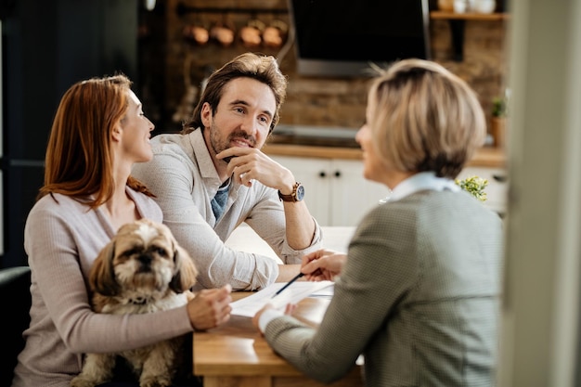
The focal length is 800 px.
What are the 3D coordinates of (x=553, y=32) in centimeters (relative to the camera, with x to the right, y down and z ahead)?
(30, -18, 91)

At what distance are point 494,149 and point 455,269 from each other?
3558 mm

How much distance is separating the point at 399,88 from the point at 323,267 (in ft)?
2.27

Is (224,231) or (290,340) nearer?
(290,340)

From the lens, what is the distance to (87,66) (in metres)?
4.26

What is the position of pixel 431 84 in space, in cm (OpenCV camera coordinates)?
(25, -19, 143)

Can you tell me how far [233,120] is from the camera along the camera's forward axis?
2.35m

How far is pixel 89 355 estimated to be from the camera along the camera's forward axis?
5.53ft

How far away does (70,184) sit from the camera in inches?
68.4

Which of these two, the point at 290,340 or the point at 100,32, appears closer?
the point at 290,340

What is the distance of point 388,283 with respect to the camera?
1354mm

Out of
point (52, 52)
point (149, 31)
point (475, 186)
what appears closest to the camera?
point (475, 186)

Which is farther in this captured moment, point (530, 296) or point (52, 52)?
point (52, 52)

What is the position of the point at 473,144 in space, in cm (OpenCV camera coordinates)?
(34, -9, 148)

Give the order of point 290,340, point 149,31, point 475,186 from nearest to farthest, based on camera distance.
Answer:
point 290,340 → point 475,186 → point 149,31

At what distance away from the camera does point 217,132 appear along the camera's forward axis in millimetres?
2340

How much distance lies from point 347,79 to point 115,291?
3.78 meters

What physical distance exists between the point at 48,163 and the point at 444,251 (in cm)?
92

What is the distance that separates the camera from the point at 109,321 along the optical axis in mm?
1575

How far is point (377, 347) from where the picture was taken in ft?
4.67

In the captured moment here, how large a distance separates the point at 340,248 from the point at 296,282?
0.48 metres

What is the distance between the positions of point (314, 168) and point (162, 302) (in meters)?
2.97

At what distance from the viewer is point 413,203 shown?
139 centimetres
